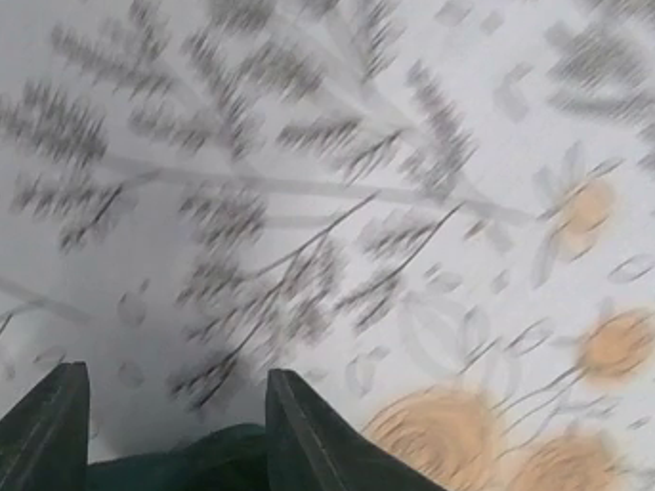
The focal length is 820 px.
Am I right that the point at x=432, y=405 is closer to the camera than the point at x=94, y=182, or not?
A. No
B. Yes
A
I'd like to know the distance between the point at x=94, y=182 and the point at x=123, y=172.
6 mm
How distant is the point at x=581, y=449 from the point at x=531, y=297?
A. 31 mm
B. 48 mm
B
